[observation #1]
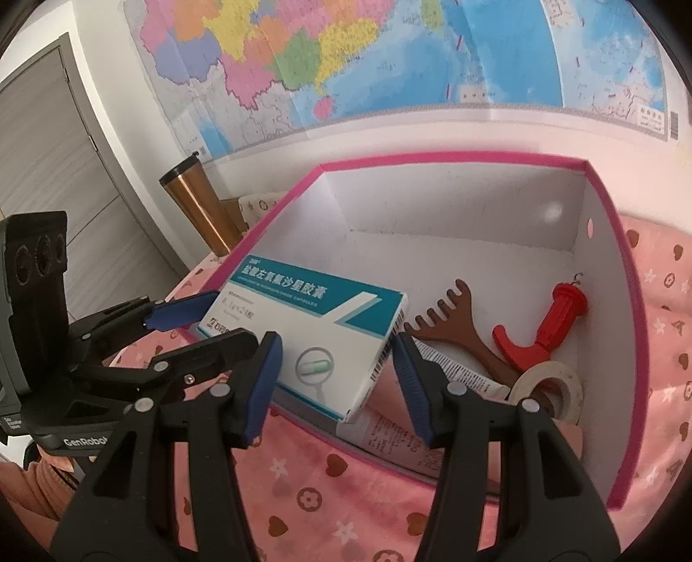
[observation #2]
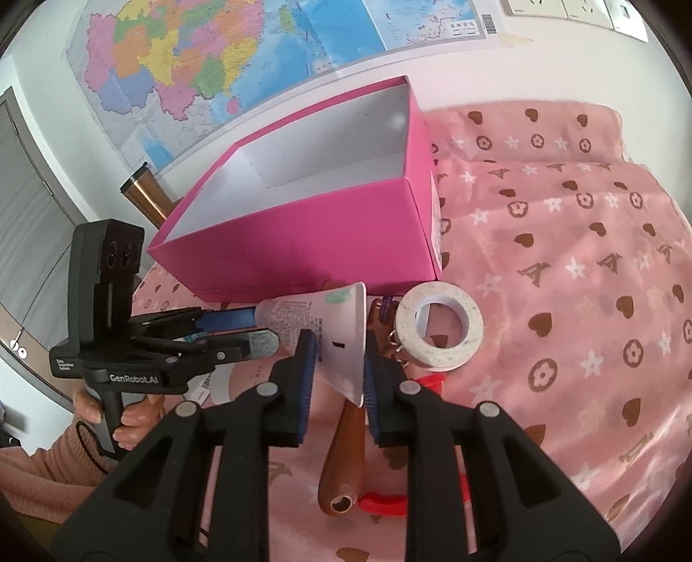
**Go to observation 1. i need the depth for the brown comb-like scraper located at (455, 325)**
Its depth is about 7.8 inches.

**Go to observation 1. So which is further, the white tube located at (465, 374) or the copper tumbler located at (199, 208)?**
I think the copper tumbler.

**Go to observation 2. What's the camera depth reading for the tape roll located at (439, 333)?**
About 6.6 inches.

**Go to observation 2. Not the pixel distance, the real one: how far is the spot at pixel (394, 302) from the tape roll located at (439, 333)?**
They're about 1.5 inches apart.

